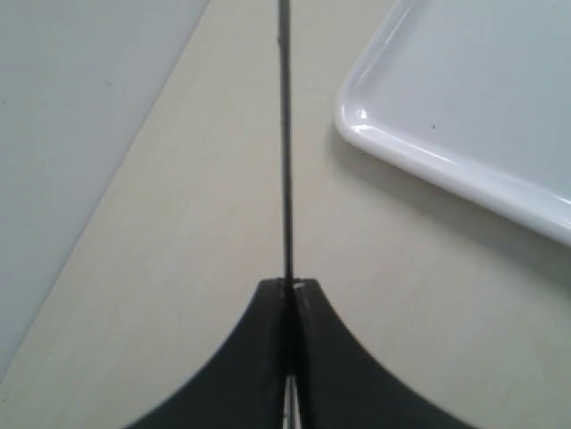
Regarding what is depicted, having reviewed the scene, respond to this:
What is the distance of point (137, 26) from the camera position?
0.360m

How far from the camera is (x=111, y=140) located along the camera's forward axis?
374 millimetres

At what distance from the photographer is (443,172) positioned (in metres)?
0.202

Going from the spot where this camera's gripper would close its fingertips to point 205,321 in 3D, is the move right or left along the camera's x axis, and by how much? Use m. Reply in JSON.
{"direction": "left", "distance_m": 0.048}

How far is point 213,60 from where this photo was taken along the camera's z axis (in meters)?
0.357

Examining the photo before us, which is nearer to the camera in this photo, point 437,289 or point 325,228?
point 437,289

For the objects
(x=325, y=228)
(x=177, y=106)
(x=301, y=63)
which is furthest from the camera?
(x=177, y=106)

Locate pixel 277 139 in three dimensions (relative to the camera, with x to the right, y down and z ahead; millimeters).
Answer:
(-5, -35, 281)

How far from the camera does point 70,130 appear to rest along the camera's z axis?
349 millimetres

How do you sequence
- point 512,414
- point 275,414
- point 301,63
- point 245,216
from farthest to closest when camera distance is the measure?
point 301,63 → point 245,216 → point 512,414 → point 275,414

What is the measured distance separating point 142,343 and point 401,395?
250 millimetres

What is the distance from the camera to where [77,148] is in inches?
14.06

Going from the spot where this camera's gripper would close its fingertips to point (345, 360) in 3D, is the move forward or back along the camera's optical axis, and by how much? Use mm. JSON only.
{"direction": "back", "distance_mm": 42}

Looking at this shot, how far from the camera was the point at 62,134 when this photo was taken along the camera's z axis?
345 mm

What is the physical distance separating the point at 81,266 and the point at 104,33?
0.185 m

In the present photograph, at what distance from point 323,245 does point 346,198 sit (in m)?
0.028

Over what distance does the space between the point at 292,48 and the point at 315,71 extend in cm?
3.4

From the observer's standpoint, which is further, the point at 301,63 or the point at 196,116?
the point at 196,116

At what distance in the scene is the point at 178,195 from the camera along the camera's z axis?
318 millimetres

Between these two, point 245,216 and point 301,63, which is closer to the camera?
point 245,216

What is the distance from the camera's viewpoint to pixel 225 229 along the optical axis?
278mm

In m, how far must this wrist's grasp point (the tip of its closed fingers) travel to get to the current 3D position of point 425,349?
0.091

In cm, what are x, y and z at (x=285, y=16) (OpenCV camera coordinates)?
(0.1, -12.6, 31.2)

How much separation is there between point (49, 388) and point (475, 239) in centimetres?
31.0

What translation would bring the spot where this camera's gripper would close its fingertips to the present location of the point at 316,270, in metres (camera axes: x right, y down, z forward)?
(0.015, 0.007, 0.108)

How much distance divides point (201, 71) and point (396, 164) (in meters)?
0.206

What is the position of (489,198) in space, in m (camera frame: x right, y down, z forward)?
(0.087, 0.002, 0.187)
